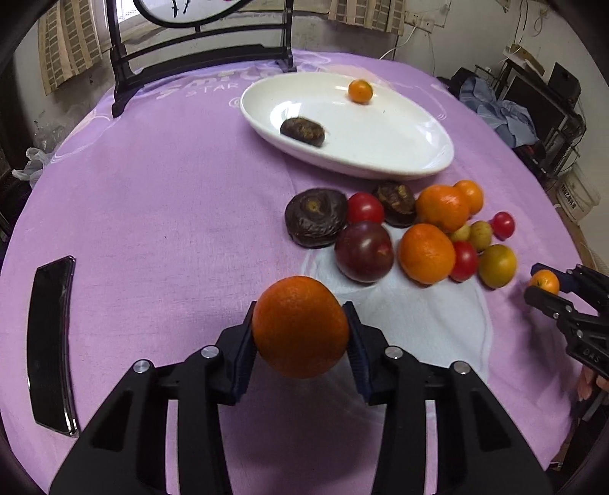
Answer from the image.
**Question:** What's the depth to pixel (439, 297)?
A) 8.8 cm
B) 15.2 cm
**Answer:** B) 15.2 cm

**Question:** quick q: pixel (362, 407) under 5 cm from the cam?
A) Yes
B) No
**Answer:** B) No

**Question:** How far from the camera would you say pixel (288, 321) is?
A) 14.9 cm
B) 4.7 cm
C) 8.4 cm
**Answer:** C) 8.4 cm

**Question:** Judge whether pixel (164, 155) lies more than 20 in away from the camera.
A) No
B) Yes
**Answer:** A) No

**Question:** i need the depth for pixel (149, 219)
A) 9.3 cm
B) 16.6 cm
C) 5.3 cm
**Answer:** B) 16.6 cm

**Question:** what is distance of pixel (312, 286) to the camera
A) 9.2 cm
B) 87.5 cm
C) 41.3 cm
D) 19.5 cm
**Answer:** A) 9.2 cm

